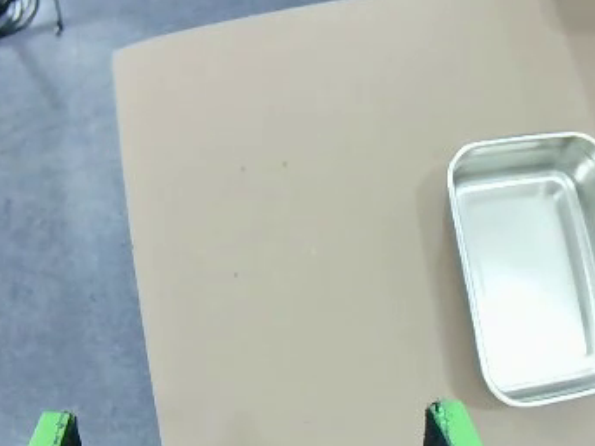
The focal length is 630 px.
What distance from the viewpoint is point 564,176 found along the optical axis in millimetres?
471

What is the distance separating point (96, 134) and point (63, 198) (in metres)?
0.174

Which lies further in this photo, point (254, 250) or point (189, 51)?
point (189, 51)

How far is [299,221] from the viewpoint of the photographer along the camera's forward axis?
473 mm

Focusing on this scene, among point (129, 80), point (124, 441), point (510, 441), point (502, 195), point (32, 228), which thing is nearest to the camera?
point (510, 441)

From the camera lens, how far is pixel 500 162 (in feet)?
1.520

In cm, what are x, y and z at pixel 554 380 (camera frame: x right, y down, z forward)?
(19.0, 11.4, 42.8)

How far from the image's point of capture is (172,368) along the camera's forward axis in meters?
0.446

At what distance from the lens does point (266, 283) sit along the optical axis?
460mm

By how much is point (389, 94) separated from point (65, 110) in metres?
1.187

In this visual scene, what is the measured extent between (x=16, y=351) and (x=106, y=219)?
1.218ft

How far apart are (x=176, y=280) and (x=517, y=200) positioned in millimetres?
269

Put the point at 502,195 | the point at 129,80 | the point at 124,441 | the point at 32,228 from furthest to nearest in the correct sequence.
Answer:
the point at 32,228
the point at 124,441
the point at 129,80
the point at 502,195

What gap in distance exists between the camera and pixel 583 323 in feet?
1.441

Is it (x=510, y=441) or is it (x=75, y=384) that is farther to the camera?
(x=75, y=384)

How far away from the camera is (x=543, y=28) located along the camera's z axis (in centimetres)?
50.9

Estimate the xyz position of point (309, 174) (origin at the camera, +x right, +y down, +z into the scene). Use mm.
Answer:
(9, -37, 482)

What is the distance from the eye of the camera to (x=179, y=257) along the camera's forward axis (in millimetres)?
469

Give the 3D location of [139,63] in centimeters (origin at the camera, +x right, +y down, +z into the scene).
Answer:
(-13.5, -13.8, 51.8)

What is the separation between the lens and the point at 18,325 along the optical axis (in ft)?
4.381

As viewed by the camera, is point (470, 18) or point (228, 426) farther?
point (470, 18)

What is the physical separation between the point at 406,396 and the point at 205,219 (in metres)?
0.200

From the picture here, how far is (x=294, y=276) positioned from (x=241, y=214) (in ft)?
0.205
